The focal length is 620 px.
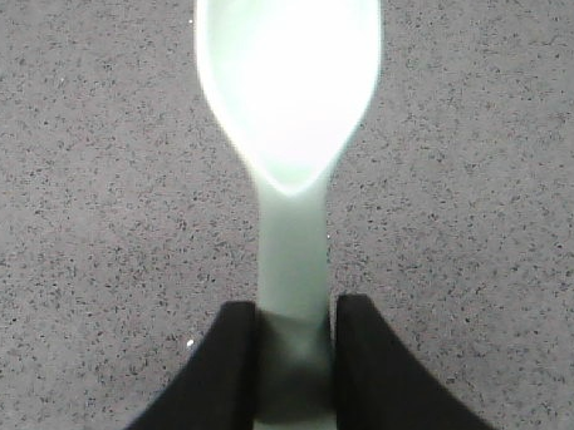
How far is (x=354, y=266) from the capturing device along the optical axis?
1.297 ft

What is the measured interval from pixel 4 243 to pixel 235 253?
0.485 ft

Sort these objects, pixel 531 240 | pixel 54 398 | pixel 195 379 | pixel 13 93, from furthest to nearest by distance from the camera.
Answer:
pixel 13 93, pixel 531 240, pixel 54 398, pixel 195 379

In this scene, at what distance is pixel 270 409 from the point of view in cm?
11.1

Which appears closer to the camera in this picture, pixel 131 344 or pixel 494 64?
pixel 131 344

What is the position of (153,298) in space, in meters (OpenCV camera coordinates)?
(-0.083, 0.052, 0.390)

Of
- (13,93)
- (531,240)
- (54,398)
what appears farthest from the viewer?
(13,93)

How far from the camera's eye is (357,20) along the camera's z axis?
4.32 inches

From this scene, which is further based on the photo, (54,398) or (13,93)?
(13,93)

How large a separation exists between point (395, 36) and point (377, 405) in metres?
0.405

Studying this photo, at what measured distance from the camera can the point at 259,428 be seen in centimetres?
11.1

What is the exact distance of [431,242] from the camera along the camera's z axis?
0.400m

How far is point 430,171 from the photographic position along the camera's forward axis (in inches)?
16.36

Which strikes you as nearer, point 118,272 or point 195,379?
point 195,379

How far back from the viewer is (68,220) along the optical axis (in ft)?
1.335

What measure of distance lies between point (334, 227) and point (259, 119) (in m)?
0.297

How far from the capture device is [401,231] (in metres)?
0.402

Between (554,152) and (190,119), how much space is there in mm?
250

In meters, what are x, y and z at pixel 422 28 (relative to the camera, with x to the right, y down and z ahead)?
(0.100, -0.138, 0.452)

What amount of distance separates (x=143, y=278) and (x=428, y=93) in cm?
23.2

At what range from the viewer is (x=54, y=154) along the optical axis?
42.2 centimetres

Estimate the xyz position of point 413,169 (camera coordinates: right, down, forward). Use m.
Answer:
(0.086, -0.031, 0.416)
